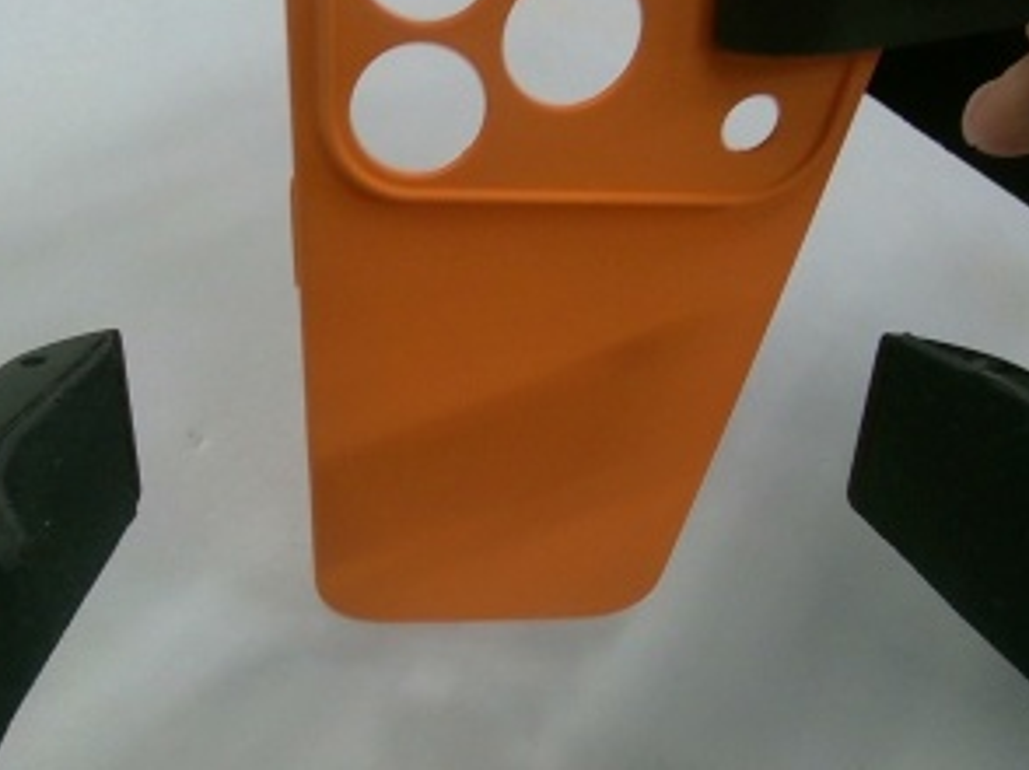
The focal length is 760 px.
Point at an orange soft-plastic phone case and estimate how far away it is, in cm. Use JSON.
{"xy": [544, 281], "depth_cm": 11.3}
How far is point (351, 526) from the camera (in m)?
0.15
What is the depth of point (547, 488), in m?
0.14
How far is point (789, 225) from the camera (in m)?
0.11
